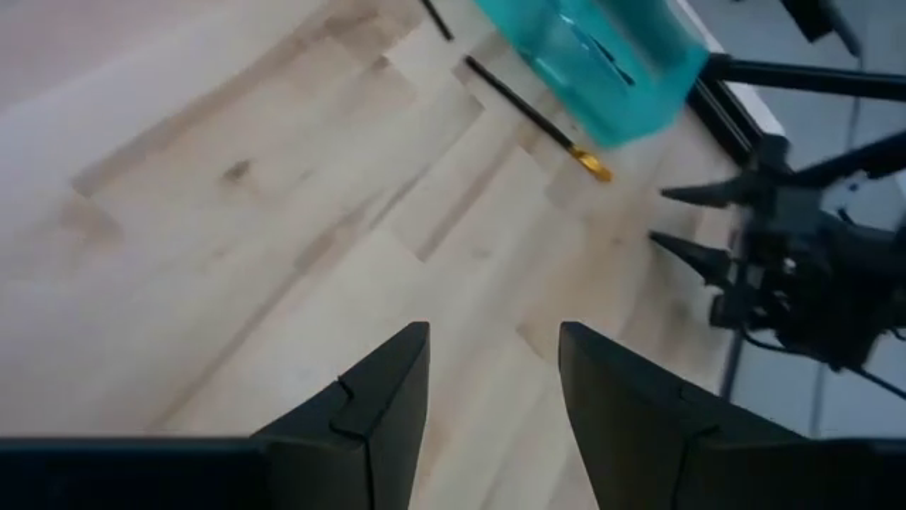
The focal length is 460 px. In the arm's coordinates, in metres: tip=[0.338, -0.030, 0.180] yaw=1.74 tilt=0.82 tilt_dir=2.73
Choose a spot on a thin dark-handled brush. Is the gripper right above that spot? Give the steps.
Thin dark-handled brush: pixel (583, 156)
Where the gripper would land: (308, 379)
Error right in the image ≈ 0.242 m
Error up in the image ≈ 0.217 m
Image right, in the arm's axes = (cos(yaw), sin(yaw)) = (cos(1.74), sin(1.74)) = (-0.168, 0.986)
Image up, in the arm's axes = (-sin(yaw), cos(yaw)) = (-0.986, -0.168)
Move = error right · image right + error up · image up = 0.242 · (-0.168, 0.986) + 0.217 · (-0.986, -0.168) = (-0.255, 0.202) m
New position = tip + move = (0.338, -0.030) + (-0.255, 0.202) = (0.083, 0.172) m
Distance to move = √((-0.255)² + 0.202²) = 0.325 m
Lined up (within 0.02 m)? 0.325 ≥ 0.02, so no
